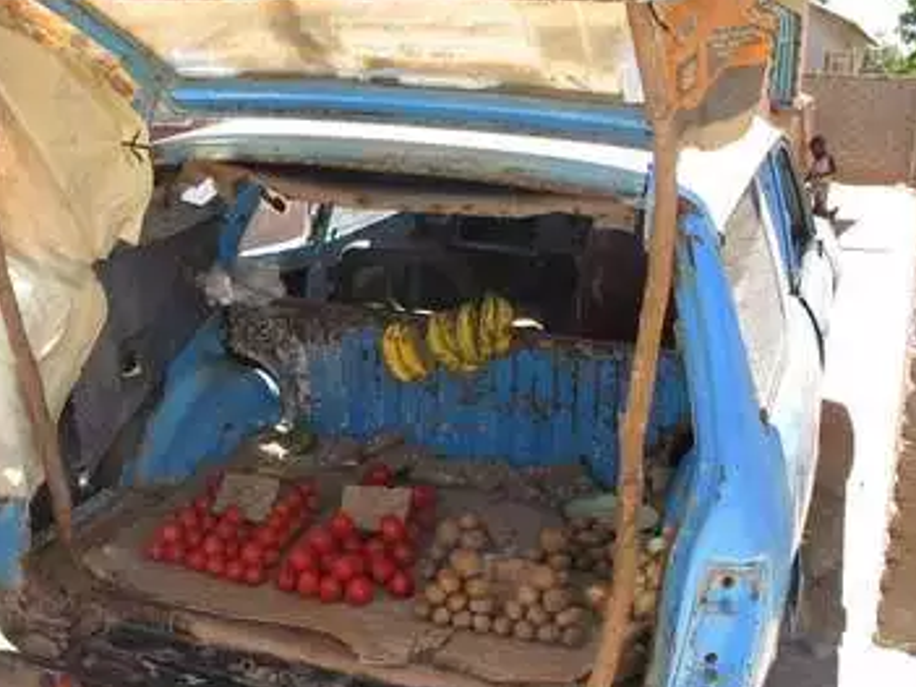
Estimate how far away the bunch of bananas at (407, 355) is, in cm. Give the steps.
Edges: (405, 321), (405, 382)
Real size ≈ 19.2 cm
Size in pixels = 382 - 321 = 61 px
Focal length ≈ 1430 px
Depth = focal length · real size / size in pixels = 1430 · 19.2 / 61 = 450.1 cm
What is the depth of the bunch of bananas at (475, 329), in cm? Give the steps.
Edges: (424, 333), (515, 333)
Real size ≈ 28.1 cm
Size in pixels = 515 - 424 = 91 px
Depth = focal length · real size / size in pixels = 1430 · 28.1 / 91 = 441.6 cm
